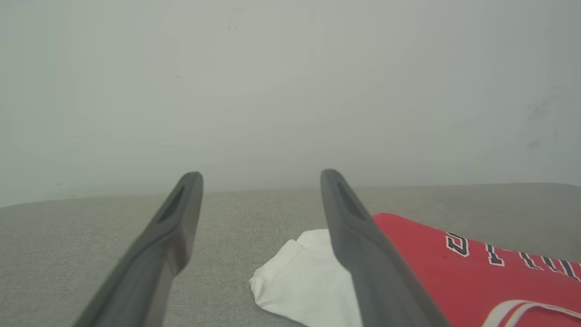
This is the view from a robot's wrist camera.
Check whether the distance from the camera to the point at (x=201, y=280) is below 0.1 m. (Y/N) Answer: N
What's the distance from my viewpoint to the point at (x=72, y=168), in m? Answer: 0.590 m
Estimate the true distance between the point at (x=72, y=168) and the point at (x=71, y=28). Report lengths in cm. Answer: 27.9 cm
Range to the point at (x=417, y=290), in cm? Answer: 6.5 cm
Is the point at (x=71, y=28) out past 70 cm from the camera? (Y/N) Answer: N
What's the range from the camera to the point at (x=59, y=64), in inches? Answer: 20.2 in
